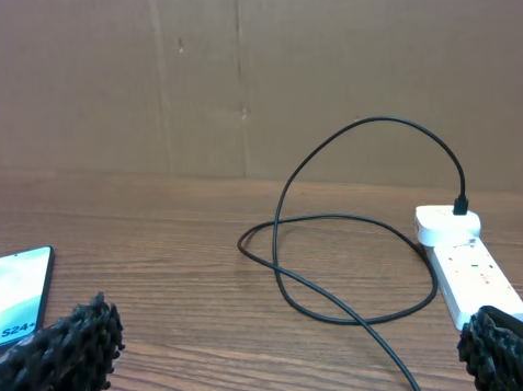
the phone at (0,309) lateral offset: Left: 29.2 cm
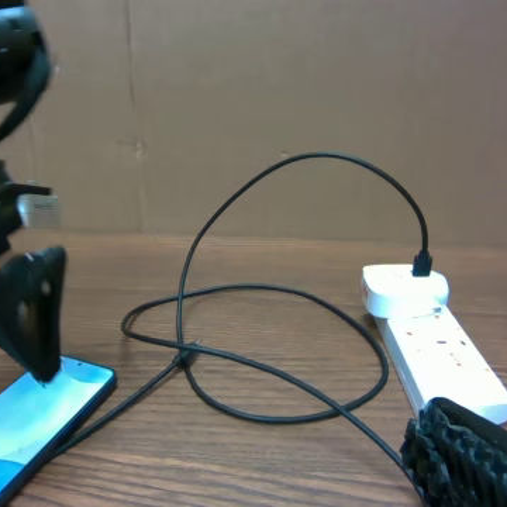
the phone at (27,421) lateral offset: Left: 12.3 cm
